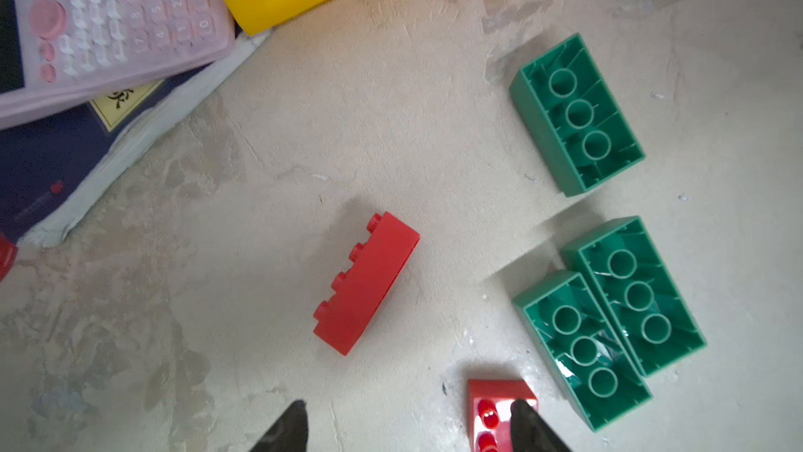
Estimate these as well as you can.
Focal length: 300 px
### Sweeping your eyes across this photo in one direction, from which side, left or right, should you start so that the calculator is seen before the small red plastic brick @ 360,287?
left

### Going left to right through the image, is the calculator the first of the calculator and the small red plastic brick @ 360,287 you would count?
yes

